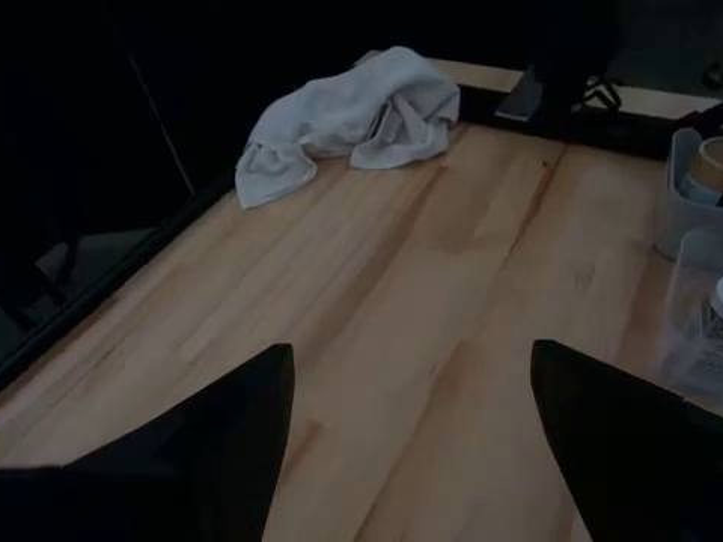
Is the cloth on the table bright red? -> No, the cloth on the table is white or light grey.
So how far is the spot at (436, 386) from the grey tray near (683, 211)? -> Roughly 297 mm.
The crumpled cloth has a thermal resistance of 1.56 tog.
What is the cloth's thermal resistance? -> The cloth's thermal resistance is 1.56 tog.
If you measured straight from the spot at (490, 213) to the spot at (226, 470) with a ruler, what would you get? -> Roughly 568 mm.
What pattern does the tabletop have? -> Wood grain in light and darker streaks
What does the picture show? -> A dimly lit wooden table with a crumpled pale cloth at the back, plastic containers holding items on the right, and two dark gripper fingers in the foreground.
